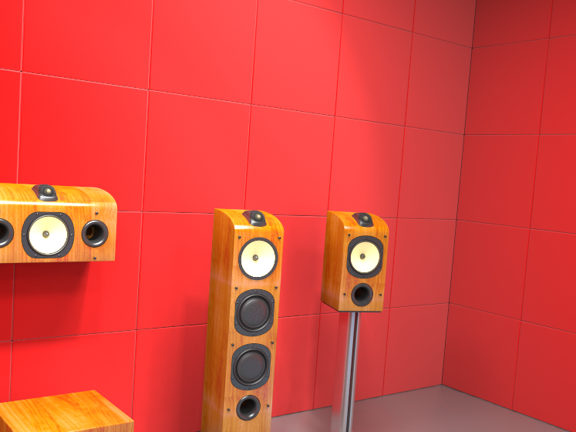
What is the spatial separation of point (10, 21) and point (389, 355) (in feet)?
8.27

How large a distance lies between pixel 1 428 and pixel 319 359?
1703 millimetres

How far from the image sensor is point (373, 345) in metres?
3.72

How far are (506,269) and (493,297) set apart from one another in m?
0.18

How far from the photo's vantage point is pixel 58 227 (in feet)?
7.94

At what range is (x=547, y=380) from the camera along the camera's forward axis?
11.6 ft

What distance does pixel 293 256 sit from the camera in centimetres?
334

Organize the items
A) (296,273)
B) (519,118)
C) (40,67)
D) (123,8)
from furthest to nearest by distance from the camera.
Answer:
(519,118) → (296,273) → (123,8) → (40,67)

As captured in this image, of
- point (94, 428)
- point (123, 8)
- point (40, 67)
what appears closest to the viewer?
point (94, 428)

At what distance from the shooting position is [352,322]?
2924mm

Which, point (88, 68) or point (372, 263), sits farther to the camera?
point (372, 263)

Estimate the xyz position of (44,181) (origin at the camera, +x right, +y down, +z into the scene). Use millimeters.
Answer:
(-919, -129, 2595)

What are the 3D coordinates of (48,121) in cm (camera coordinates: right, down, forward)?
(-90, -35, 259)

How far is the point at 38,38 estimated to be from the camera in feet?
8.34

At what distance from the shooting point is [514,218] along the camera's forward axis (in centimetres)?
372

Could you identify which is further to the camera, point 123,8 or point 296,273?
point 296,273

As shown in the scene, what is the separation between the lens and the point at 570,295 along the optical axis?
3446mm

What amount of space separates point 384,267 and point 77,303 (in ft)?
4.15

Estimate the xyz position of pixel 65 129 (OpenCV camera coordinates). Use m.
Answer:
(-0.85, -0.33, 2.63)

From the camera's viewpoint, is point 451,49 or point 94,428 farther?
point 451,49

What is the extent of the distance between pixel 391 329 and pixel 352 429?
714mm

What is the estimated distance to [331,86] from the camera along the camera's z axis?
3385mm

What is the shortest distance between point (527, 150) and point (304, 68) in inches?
51.7
